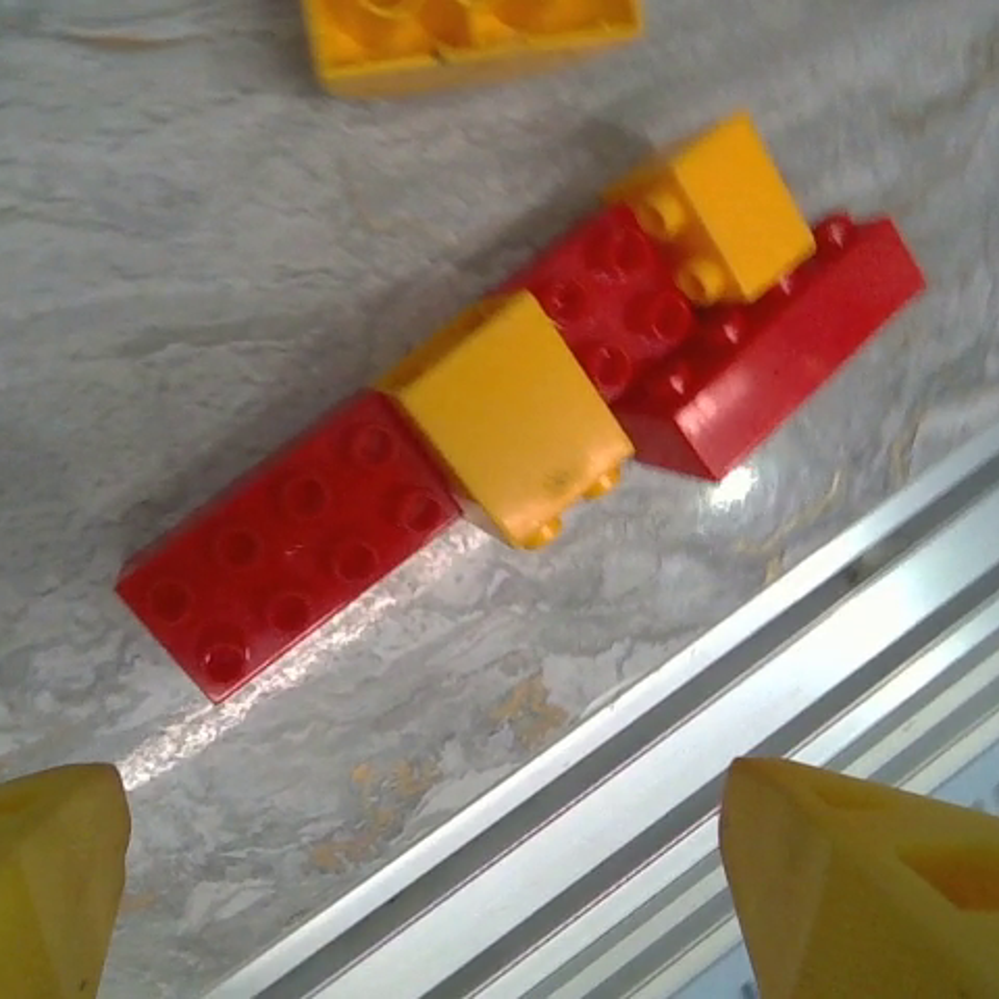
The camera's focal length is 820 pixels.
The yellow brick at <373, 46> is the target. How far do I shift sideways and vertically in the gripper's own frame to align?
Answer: 0.9 cm to the left and 8.3 cm up
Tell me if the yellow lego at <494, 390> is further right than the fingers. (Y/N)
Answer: Y
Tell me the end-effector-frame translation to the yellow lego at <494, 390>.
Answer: 1.3 cm to the right, 2.5 cm up and 7.7 cm forward
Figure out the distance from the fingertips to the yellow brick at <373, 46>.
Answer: 13.0 cm
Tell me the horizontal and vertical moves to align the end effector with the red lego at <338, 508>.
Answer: 1.6 cm to the left and 0.1 cm up
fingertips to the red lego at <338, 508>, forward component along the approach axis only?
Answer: 7.6 cm
